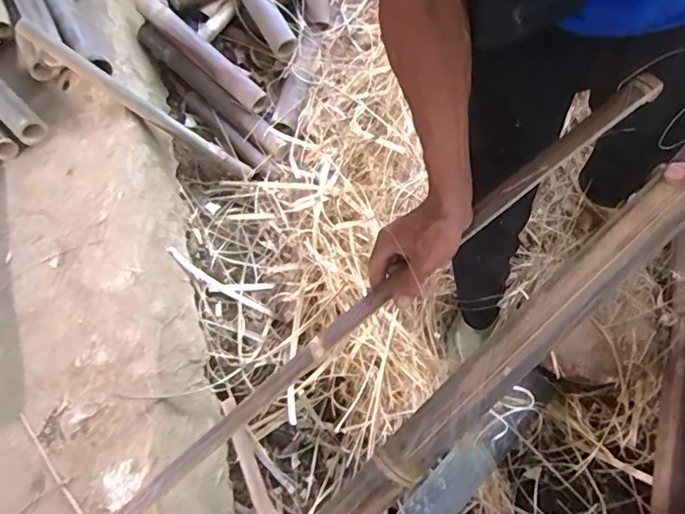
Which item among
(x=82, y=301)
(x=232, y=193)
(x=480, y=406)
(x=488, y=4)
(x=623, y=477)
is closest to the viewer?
(x=488, y=4)

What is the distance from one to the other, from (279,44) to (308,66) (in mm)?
116

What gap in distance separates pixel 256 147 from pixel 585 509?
1.195 meters

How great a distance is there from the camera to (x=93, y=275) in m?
1.173

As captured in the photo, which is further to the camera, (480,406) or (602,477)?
(602,477)

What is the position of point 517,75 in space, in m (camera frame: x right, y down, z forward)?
(0.225, -0.234, 0.601)

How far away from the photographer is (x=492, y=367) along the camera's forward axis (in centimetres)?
49.1

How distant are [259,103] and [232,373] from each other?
0.789 meters

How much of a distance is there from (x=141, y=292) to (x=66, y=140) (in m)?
0.514

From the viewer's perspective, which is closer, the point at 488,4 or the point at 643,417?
the point at 488,4

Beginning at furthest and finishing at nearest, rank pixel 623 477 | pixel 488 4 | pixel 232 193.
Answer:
1. pixel 232 193
2. pixel 623 477
3. pixel 488 4

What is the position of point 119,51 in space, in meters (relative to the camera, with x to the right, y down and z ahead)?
(-0.657, -0.614, 1.491)

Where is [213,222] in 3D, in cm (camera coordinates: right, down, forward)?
(-35.5, -10.0, 141.0)

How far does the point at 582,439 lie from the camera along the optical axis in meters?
1.007

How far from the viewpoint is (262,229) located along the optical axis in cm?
136.9

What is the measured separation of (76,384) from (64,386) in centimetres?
2.7

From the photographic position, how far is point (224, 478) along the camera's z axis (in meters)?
1.110

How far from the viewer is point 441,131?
48.2cm

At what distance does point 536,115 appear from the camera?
628 mm

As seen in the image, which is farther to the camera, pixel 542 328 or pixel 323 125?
pixel 323 125

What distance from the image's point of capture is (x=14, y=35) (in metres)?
1.470

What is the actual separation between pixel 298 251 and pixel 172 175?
18.26 inches

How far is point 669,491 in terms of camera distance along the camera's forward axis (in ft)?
2.754
